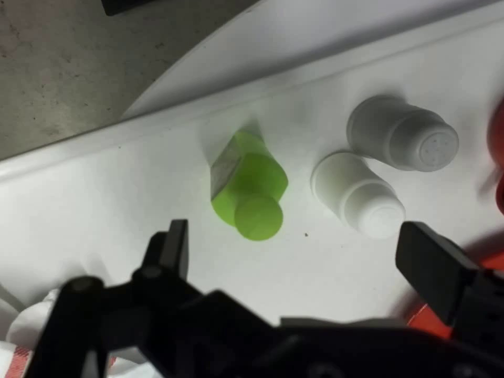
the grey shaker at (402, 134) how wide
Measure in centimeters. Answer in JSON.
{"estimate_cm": 4.0}
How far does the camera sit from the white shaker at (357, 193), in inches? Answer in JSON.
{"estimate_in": 8.9}
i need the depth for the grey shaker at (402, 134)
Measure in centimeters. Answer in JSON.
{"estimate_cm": 21.4}
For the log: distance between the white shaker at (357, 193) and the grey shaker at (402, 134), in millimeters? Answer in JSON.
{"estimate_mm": 41}
